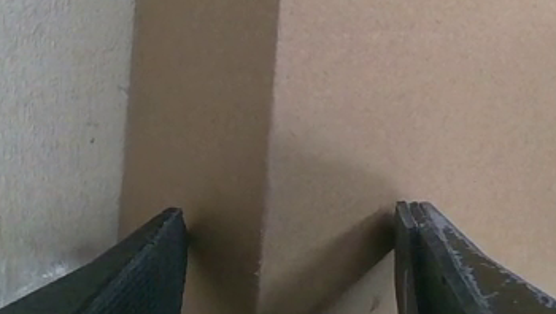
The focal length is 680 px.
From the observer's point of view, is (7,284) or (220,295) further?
(7,284)

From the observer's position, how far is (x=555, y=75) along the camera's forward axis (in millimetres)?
171

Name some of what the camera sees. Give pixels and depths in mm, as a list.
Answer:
- box [494, 2]: 155 mm

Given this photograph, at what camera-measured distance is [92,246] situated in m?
0.179

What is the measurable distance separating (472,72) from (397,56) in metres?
0.024

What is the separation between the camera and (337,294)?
0.142 meters

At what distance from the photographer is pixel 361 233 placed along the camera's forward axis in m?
0.143

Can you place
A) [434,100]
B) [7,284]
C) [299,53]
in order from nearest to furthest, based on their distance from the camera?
[299,53], [434,100], [7,284]

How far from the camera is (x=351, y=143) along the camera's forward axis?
0.138 metres

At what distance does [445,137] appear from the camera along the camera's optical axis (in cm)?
15.3

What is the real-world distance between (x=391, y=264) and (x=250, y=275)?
34 mm

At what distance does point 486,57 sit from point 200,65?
0.066m

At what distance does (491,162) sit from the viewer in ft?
0.533

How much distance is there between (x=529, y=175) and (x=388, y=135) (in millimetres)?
51

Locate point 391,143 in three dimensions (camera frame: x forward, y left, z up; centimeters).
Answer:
(14.4, -2.4, 0.3)

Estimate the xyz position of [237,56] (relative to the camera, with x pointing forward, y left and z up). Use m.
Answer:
(0.135, 0.008, 0.020)

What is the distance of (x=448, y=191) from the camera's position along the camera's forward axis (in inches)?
6.14

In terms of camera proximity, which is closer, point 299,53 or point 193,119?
point 299,53
